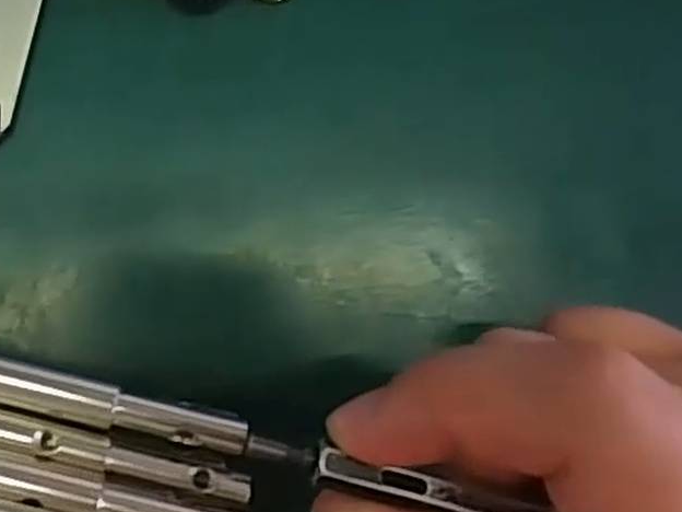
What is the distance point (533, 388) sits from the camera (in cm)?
12.7

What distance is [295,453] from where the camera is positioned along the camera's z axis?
0.14 meters

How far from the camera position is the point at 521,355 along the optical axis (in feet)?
0.43

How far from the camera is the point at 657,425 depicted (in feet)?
0.40

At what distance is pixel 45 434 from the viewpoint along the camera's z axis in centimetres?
13.4

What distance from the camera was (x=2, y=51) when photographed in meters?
0.18

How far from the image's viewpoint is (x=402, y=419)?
0.13 meters

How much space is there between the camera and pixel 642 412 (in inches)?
4.85
